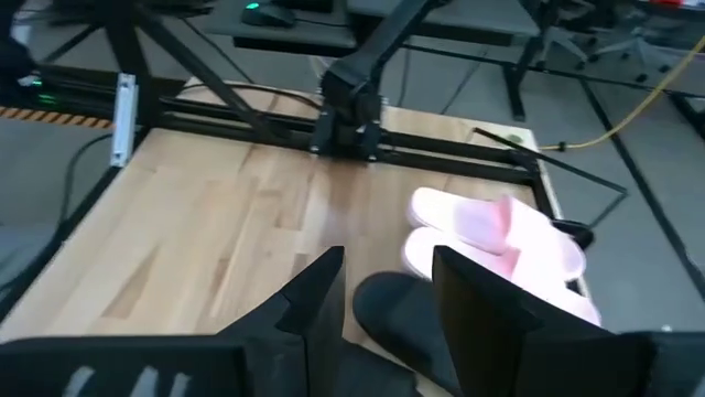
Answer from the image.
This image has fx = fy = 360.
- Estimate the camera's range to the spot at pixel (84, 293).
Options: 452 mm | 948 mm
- 452 mm
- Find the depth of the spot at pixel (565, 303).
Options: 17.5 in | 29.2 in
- 17.5 in
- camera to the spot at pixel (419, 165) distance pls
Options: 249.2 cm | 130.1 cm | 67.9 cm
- 67.9 cm
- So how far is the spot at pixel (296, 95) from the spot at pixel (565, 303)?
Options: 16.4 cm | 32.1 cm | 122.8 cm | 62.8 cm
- 62.8 cm
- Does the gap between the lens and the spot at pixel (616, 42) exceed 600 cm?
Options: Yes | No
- No
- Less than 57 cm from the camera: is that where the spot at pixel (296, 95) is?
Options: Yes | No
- No
